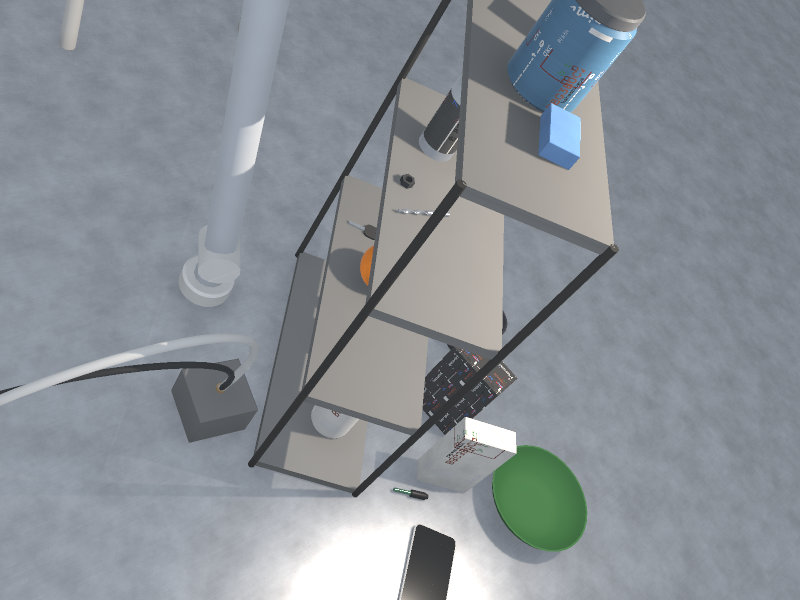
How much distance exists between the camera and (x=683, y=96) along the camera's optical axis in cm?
246.5

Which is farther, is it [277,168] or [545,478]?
[277,168]

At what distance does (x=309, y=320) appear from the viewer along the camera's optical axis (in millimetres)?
1399

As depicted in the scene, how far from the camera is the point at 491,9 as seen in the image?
0.949 metres

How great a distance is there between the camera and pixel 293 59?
70.02 inches

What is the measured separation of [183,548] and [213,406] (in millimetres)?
194

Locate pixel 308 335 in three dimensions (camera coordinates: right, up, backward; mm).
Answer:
(-152, -59, -1381)

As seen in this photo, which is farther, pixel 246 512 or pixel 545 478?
pixel 545 478

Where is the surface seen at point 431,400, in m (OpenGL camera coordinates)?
(0.053, -0.168, -1.392)

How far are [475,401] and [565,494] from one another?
25.6cm

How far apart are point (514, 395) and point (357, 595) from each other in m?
0.499

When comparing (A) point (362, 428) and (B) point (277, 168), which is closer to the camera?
(A) point (362, 428)

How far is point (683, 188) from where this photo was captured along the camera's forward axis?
2180 mm

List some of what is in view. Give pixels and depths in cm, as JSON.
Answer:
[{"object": "bowl", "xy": [540, 499], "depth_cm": 141.7}]

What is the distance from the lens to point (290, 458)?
1.243 meters

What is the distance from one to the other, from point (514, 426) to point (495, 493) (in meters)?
0.161

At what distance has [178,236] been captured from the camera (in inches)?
54.93

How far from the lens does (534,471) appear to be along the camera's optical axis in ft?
4.701
